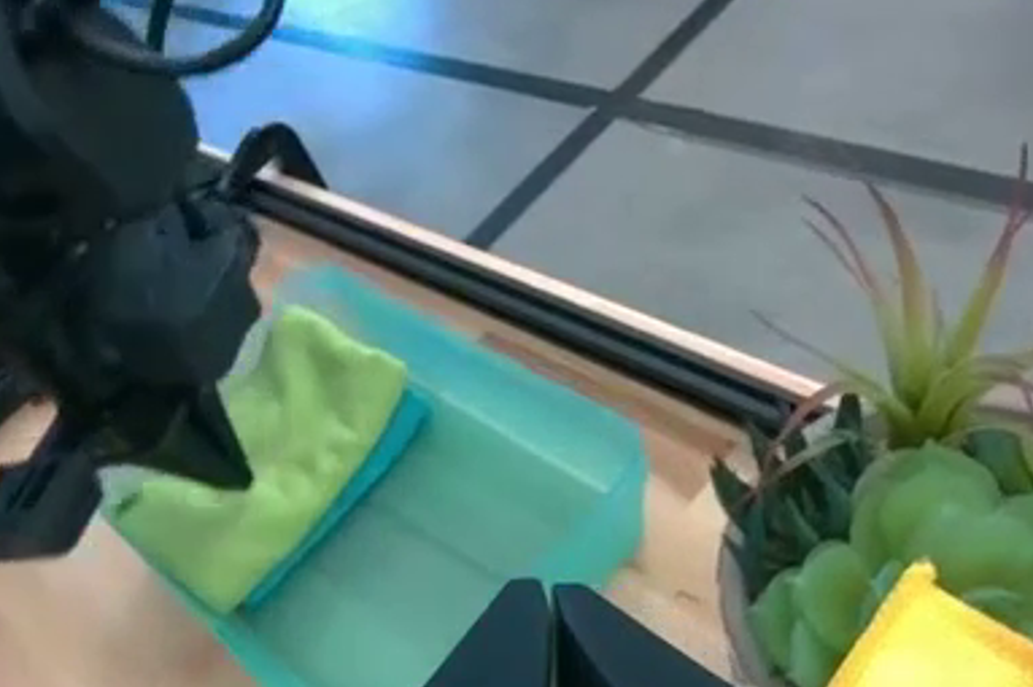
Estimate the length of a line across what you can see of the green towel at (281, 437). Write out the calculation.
Physical size ≈ 15.6 cm
Edges: (166, 571), (361, 344)
Size in the image = √((361 - 166)² + (571 - 344)²) = 299 px
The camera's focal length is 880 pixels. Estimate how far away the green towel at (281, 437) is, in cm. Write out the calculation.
Distance from the camera = focal length × physical size / size in the image = 880 × 15.6 / 299 = 45.9 cm
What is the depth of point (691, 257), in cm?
171.0
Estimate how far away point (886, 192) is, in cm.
166.5
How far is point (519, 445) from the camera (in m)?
0.475
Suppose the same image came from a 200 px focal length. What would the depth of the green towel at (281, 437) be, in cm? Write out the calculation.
Distance from the camera = focal length × physical size / size in the image = 200 × 15.6 / 299 = 10.4 cm
